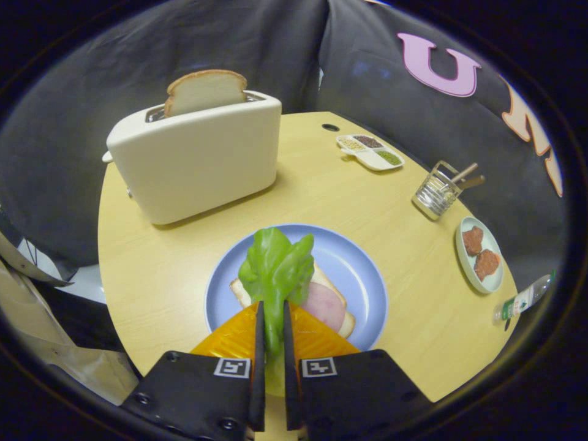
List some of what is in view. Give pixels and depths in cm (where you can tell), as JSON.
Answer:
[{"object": "leafy greens", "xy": [275, 269]}, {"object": "bread slice", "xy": [347, 327], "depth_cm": 17.9}, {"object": "wooden tabletop", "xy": [156, 275], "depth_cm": 21.2}, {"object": "divided condiment dish", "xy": [370, 150], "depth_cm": 44.9}, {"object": "bottle", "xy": [523, 299]}, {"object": "blue plate", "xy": [358, 269], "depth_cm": 23.7}]

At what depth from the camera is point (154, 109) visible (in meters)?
0.174

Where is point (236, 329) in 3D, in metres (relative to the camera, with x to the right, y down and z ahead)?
(-0.032, 0.071, 0.095)

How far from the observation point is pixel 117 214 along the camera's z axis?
259 mm

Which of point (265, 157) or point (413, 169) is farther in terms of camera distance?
point (413, 169)

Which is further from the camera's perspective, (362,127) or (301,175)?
(362,127)

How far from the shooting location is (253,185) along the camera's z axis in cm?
29.3

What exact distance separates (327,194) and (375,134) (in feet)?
1.582

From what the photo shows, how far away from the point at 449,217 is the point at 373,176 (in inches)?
8.69

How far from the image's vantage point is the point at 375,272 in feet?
0.734

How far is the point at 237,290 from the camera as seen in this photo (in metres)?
0.189

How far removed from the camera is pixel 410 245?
0.297 m

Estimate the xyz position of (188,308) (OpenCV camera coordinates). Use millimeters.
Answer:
(-125, 120, 194)

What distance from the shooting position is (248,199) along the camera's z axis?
0.316 metres

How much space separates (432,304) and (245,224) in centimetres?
32.4

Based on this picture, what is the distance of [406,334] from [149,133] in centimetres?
40.2

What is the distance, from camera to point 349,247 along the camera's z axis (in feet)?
0.798

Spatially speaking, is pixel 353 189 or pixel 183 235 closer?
pixel 183 235
